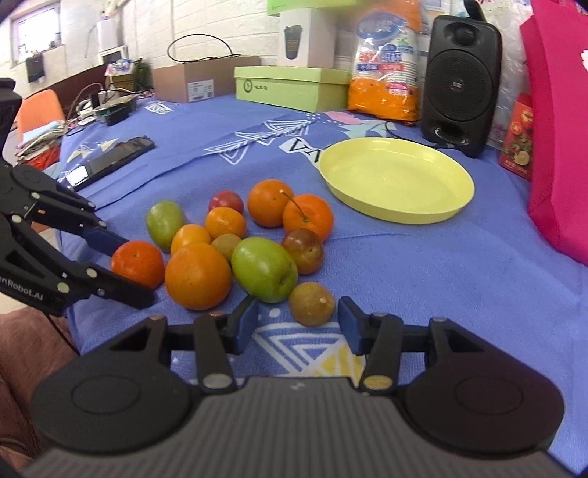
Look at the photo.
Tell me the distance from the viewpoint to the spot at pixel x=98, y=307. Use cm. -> 16.1 centimetres.
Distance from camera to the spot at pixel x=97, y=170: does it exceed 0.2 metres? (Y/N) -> Y.
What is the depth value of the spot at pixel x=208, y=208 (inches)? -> 9.4 inches.
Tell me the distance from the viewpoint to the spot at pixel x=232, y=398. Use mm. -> 48 millimetres.
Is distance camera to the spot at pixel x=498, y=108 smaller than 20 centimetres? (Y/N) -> N.
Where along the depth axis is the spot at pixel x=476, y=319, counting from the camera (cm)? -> 15.4 centimetres.
